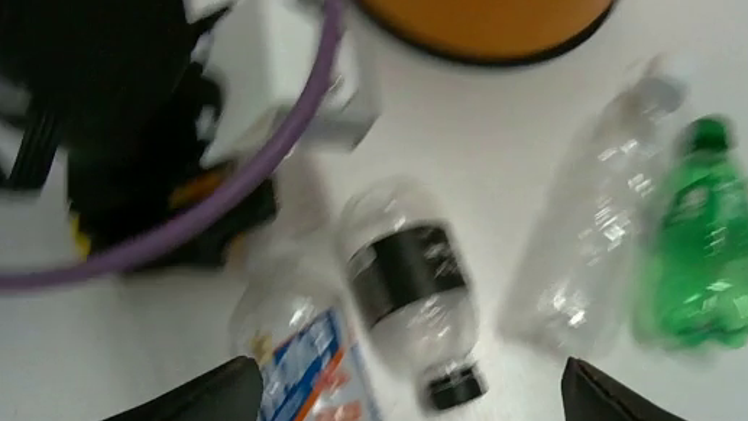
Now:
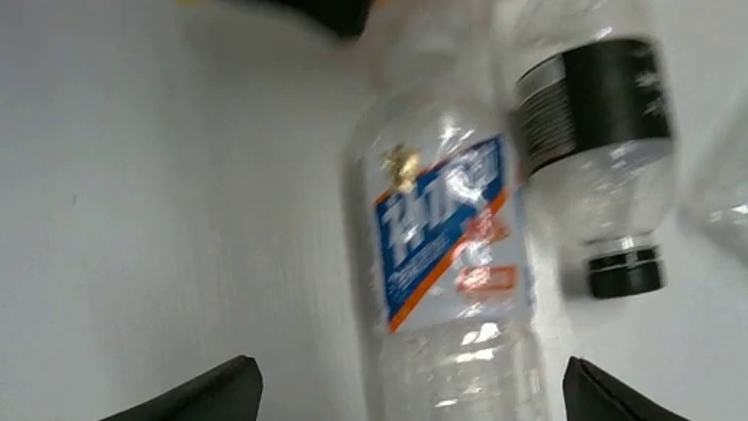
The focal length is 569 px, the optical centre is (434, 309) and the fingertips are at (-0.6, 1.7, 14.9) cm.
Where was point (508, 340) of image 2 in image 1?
out of view
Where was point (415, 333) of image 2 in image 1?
out of view
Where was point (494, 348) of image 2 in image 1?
out of view
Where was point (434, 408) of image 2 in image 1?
out of view
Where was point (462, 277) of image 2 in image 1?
[319, 418]
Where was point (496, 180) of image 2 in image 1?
[333, 342]
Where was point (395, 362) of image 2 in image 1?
out of view
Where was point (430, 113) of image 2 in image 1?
[278, 303]
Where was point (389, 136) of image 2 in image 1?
[250, 325]
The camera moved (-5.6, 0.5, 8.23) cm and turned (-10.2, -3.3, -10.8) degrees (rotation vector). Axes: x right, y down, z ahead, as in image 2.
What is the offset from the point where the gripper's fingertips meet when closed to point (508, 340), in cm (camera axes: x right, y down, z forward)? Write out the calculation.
Match in image 1: out of view, so can't triangulate
Depth by eye ≈ 21.9 cm
Right of the camera = (x - centre x) * depth / focal length = (508 - 434) * 21.9 / 569 = 2.8 cm
Down from the camera = (y - centre y) * depth / focal length = (340 - 309) * 21.9 / 569 = 1.2 cm
Offset = (right, down, depth) - fingertips = (2.8, 1.2, 21.9) - (-0.6, 1.7, 14.9) = (3.4, -0.5, 7.0) cm
Would the fingertips close on that exact spot? no
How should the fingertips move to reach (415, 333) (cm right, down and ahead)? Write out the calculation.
Match in image 1: out of view, so can't triangulate
Depth by eye ≈ 21.1 cm
Right of the camera = (x - centre x) * depth / focal length = (415 - 434) * 21.1 / 569 = -0.7 cm
Down from the camera = (y - centre y) * depth / focal length = (333 - 309) * 21.1 / 569 = 0.9 cm
Offset = (right, down, depth) - fingertips = (-0.7, 0.9, 21.1) - (-0.6, 1.7, 14.9) = (-0.1, -0.8, 6.2) cm
Would the fingertips close on that exact spot? no
